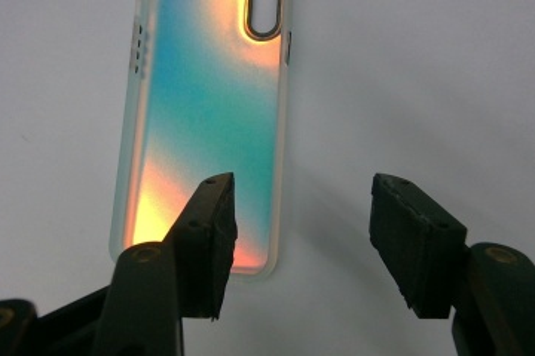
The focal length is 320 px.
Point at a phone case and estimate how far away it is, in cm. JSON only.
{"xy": [204, 122], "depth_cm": 15.0}
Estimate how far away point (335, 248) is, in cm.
13.9
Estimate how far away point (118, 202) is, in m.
0.151
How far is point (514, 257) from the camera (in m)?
0.065
